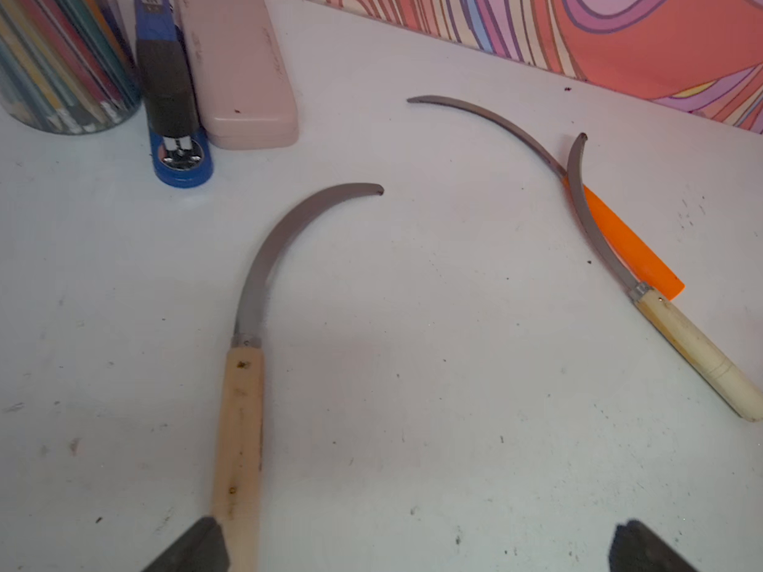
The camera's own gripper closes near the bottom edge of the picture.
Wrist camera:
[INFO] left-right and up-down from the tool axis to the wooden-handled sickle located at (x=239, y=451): Left by 8.9 cm / down by 6.8 cm
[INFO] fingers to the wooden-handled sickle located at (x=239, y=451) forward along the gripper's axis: 9.5 cm
